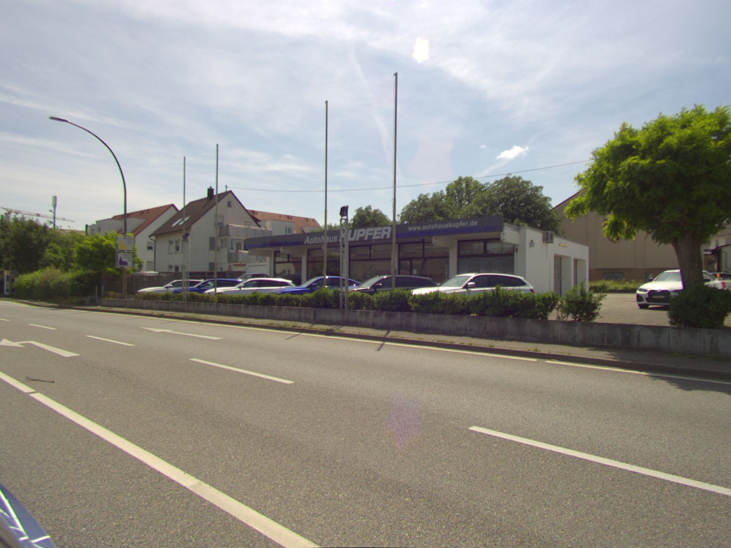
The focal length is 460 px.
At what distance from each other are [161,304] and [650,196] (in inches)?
797

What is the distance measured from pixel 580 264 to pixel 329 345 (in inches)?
1045

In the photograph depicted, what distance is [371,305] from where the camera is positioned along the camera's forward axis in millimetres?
13096

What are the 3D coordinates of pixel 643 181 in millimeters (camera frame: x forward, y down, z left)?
(7920, -1552, -4829)

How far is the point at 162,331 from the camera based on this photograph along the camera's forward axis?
13.7 m

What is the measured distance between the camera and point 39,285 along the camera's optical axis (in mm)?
37278

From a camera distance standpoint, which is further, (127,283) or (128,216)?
(128,216)

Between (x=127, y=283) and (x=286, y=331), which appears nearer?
(x=286, y=331)

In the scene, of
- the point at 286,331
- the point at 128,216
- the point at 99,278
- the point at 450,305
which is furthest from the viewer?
the point at 128,216

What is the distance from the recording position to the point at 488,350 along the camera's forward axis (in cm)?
874

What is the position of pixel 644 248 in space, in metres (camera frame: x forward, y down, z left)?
(48.03, -2.64, -29.42)

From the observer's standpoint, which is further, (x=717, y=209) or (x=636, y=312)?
(x=636, y=312)

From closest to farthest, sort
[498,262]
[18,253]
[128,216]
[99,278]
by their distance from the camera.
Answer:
[498,262] → [99,278] → [18,253] → [128,216]

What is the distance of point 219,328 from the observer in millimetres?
14578

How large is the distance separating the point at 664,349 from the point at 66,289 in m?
33.3

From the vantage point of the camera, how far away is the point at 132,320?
18.0 metres

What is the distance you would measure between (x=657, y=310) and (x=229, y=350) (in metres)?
14.7

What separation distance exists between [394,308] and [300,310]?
3.83 meters

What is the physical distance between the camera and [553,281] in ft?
84.5

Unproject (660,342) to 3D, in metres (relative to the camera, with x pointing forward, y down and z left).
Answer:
(8.00, 1.17, -5.18)

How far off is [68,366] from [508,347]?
8.01 m

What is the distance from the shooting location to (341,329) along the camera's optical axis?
12.6 metres

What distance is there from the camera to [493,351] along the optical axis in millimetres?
8634
